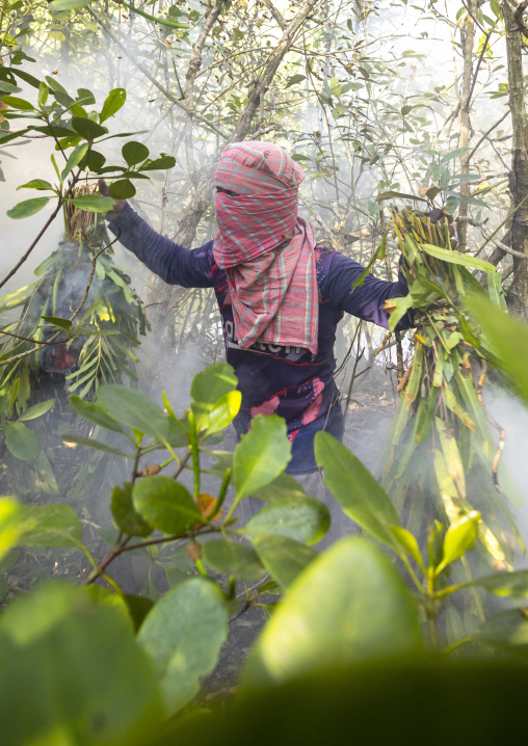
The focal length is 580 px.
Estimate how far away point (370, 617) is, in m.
0.373
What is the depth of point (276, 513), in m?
0.452
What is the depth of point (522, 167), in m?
1.021
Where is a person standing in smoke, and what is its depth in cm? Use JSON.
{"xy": [268, 294], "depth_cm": 141.0}
